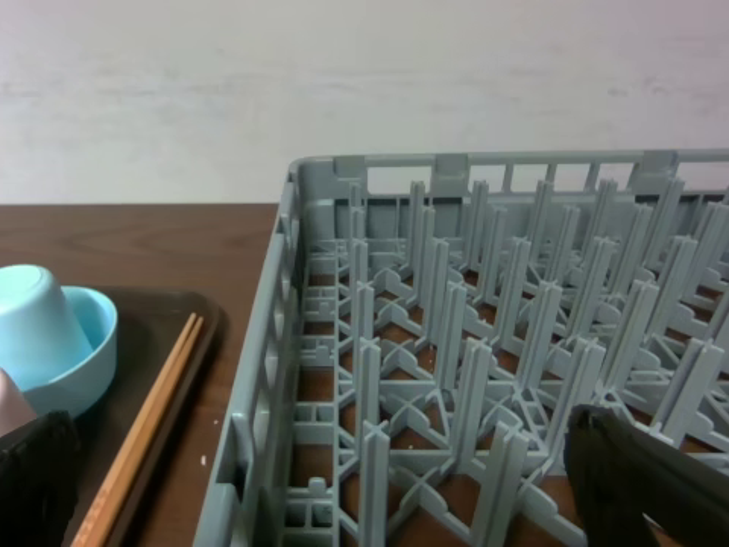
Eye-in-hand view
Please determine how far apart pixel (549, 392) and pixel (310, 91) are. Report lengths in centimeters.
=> I'd say 38.6 centimeters.
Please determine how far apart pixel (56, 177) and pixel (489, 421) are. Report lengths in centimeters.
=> I'd say 57.7 centimeters.
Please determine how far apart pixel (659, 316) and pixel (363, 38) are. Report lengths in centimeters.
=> I'd say 36.9 centimeters.
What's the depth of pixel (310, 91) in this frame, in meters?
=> 0.533 meters or so.
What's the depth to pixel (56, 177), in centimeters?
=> Close to 58.0 centimeters.
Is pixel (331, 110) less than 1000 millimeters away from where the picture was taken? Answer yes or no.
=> Yes.
